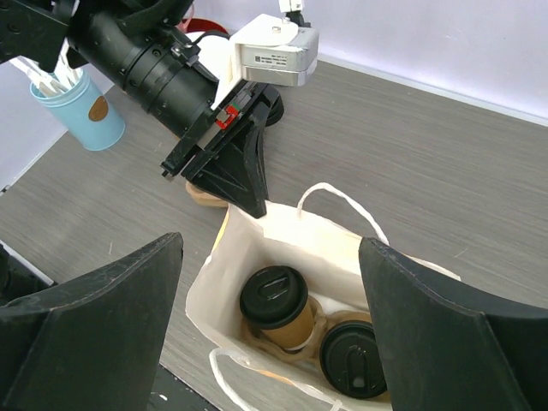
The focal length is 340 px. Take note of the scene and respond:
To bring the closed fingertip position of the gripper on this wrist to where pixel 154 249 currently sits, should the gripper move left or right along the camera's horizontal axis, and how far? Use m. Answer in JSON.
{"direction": "left", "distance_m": 0.041}

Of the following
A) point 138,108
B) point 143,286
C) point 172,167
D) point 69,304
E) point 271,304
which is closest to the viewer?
point 69,304

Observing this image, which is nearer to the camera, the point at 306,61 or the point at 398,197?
the point at 306,61

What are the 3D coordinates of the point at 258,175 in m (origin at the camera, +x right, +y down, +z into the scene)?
(-0.015, -0.027, 0.296)

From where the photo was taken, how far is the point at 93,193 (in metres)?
0.687

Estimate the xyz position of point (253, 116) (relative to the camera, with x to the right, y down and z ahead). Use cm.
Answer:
(-1.6, -6.4, 24.4)

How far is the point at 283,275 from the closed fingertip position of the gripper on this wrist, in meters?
0.278

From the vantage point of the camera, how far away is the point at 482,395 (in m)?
0.067

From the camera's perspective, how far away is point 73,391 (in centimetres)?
7.4

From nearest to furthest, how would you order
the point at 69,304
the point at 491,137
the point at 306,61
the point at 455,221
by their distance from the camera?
the point at 69,304, the point at 306,61, the point at 455,221, the point at 491,137

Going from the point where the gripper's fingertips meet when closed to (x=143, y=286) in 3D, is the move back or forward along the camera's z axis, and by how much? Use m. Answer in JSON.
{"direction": "back", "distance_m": 0.042}

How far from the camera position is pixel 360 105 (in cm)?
70.5

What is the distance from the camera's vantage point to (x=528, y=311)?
0.224ft

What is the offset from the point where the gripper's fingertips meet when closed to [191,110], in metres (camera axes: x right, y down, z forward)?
(-0.059, -0.088, 0.097)

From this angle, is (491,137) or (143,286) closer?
(143,286)

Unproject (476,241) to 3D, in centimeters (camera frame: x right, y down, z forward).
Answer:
(32.8, 5.8, 54.1)

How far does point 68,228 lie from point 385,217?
1.987ft

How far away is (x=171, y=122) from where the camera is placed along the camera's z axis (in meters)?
0.253

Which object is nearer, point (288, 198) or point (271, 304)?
point (271, 304)

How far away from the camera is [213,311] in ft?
1.176

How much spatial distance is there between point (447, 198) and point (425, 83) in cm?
28.9

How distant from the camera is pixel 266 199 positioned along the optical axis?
32.5 cm

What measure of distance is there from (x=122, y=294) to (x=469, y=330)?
0.085 metres

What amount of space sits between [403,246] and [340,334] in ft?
0.767

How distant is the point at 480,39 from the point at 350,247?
1.745 feet

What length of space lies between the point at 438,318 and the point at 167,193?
0.639m

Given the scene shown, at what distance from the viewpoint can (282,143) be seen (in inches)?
26.97
